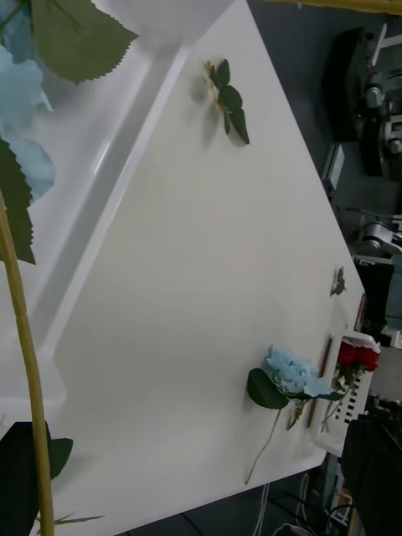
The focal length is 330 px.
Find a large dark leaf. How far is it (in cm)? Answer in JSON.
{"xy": [259, 386], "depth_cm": 62.1}
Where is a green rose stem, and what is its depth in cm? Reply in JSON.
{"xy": [276, 420], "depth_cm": 79.4}
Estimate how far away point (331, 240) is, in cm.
93.5
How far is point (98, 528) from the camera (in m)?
0.384
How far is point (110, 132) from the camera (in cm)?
30.9
